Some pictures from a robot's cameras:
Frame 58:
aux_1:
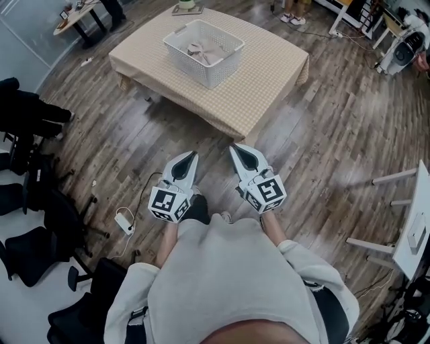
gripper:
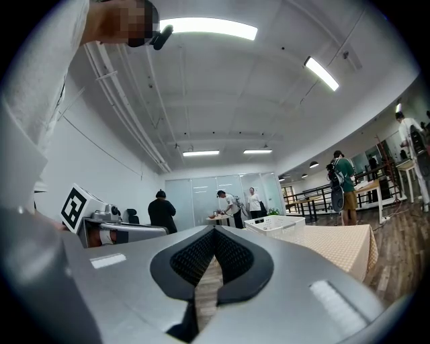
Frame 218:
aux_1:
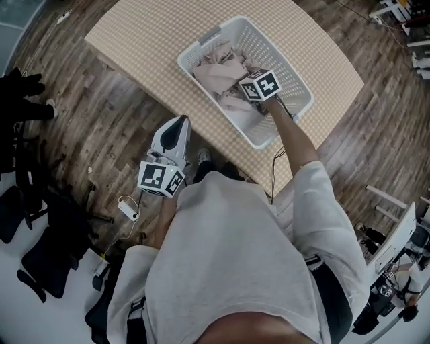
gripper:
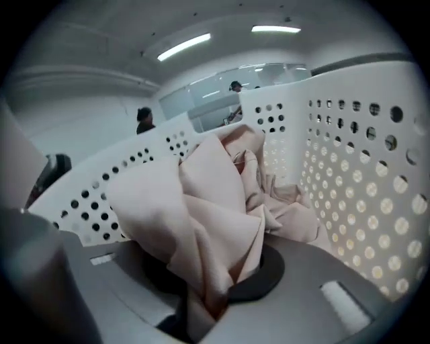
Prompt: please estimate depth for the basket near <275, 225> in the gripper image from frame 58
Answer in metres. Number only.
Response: 0.65

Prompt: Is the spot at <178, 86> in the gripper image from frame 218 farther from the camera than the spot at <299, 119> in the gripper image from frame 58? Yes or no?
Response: No.

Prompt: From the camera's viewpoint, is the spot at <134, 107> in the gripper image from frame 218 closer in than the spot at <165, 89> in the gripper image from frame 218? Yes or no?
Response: Yes.

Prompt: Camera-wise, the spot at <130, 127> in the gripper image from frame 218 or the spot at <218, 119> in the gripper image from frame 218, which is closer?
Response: spot at <130, 127> in the gripper image from frame 218

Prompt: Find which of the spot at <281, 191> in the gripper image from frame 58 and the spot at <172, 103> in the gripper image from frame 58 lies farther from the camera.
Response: spot at <281, 191> in the gripper image from frame 58

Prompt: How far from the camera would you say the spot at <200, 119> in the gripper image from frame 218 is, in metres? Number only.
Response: 3.10

